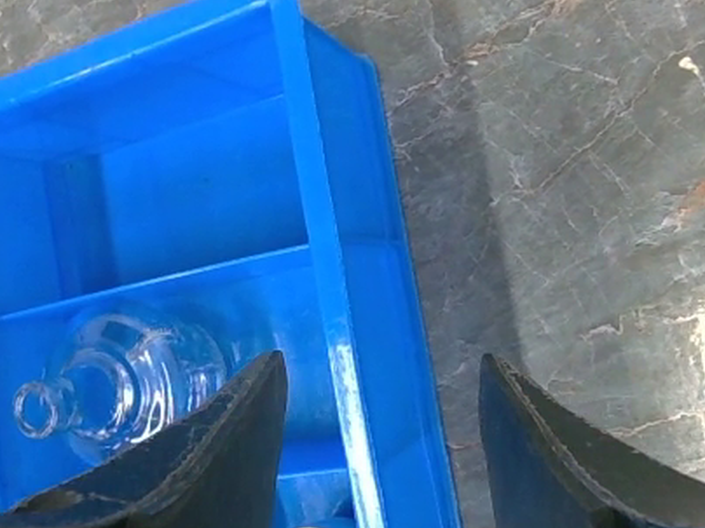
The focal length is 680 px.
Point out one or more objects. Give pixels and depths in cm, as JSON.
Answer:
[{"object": "round flask", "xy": [124, 379], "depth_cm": 28.6}]

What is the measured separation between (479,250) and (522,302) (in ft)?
0.094

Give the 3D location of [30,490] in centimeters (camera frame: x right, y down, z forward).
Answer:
(-14.5, 10.2, 31.2)

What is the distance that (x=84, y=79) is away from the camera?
0.271 metres

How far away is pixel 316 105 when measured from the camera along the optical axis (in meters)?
0.226

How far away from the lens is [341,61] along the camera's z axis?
0.274 metres

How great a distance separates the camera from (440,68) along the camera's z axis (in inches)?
11.64

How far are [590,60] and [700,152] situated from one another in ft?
0.186

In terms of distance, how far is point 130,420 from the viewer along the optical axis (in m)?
0.287

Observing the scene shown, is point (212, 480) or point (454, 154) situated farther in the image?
point (454, 154)

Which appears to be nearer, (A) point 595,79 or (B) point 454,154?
(A) point 595,79

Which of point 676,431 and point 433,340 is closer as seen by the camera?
point 676,431

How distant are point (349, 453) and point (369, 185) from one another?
0.106 metres

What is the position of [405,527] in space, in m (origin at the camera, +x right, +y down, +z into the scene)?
(0.018, 0.089, 0.229)

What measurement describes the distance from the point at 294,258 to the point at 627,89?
14.8 centimetres

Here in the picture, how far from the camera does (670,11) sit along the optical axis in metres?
0.258

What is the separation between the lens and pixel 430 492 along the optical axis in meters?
0.259

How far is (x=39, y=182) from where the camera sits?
0.357m
